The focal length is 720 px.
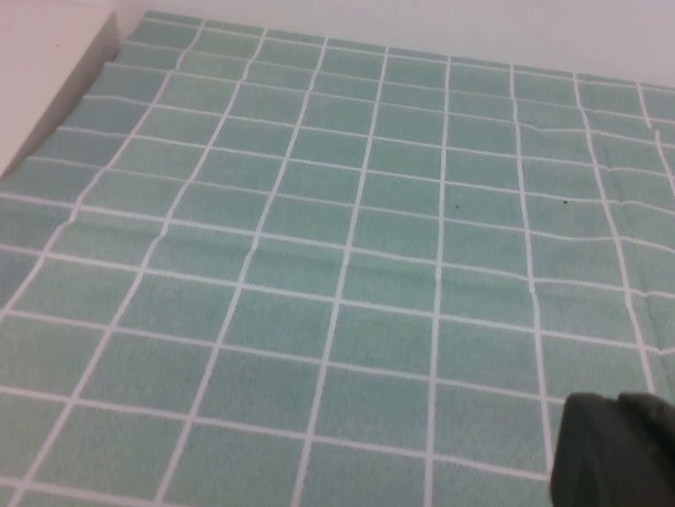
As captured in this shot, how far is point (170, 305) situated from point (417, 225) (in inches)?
6.15

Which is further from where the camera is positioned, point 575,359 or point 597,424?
point 575,359

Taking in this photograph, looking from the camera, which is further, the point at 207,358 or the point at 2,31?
the point at 2,31

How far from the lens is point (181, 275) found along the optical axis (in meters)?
0.391

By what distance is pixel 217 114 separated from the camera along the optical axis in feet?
1.747

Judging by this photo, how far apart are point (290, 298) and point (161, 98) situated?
24.2 centimetres

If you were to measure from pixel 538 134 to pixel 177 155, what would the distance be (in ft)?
0.849

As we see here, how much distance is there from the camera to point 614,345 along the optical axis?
14.42 inches

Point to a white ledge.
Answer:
(28, 85)

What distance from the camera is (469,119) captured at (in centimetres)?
54.1

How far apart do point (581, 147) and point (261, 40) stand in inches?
11.40

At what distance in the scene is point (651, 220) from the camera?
459 millimetres

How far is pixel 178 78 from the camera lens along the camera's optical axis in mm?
575

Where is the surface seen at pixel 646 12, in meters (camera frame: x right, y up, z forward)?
(0.246, 0.192, 0.578)

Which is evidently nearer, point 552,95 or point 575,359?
point 575,359

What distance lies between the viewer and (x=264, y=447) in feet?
1.019

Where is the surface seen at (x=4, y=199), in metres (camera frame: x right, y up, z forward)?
(-0.199, 0.032, 0.437)

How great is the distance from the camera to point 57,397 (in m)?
0.326
